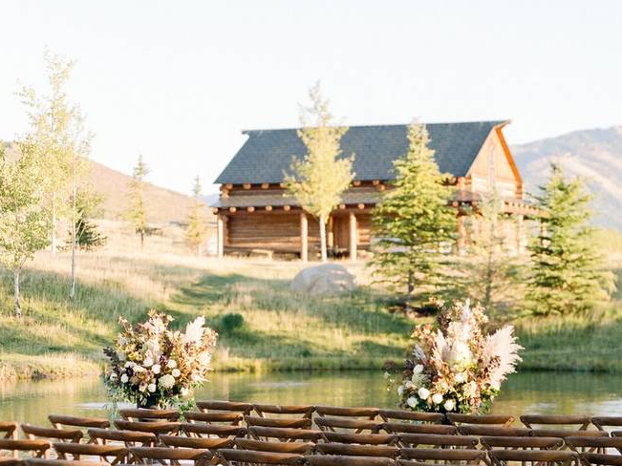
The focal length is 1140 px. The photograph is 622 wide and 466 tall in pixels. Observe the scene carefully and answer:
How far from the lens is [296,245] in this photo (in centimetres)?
5712

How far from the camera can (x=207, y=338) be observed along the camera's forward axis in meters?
17.2

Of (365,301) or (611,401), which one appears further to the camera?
(365,301)

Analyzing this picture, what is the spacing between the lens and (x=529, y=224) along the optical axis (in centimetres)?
4310

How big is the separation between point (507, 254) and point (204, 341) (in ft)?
82.1

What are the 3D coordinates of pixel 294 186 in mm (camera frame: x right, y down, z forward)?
(-768, -2196, 53896)

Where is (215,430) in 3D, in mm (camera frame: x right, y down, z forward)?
(-988, 2041, 11852)

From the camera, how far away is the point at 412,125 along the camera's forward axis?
47.6 m

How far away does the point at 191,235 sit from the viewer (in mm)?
74065

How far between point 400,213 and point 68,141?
40.8 ft

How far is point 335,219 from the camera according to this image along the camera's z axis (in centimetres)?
5789

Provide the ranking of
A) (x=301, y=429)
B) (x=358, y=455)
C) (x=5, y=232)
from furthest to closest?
(x=5, y=232)
(x=301, y=429)
(x=358, y=455)

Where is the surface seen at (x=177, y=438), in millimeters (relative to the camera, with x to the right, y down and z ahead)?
(-1267, 1951, 10863)

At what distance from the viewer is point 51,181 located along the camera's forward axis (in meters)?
38.8

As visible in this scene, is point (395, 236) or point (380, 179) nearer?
point (395, 236)

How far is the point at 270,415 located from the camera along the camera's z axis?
23.7m

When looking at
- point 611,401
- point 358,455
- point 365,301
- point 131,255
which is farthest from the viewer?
point 131,255

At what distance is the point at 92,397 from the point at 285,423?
14.5 meters

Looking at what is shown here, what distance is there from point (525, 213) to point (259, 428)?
4677 centimetres

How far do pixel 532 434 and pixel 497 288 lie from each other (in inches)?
1119

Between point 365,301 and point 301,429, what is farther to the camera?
point 365,301

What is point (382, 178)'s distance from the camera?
5649 centimetres

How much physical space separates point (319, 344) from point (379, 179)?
20.4m
